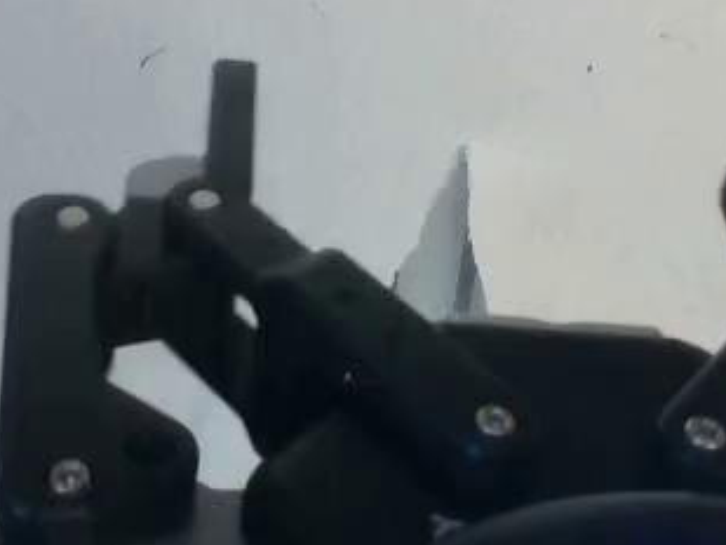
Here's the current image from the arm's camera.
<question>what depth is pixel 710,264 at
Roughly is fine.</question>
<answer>72 cm</answer>
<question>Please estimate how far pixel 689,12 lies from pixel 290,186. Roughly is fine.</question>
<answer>20 cm</answer>
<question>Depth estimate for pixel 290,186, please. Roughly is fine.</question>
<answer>68 cm</answer>
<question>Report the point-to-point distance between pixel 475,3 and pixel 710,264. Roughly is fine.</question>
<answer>20 cm</answer>
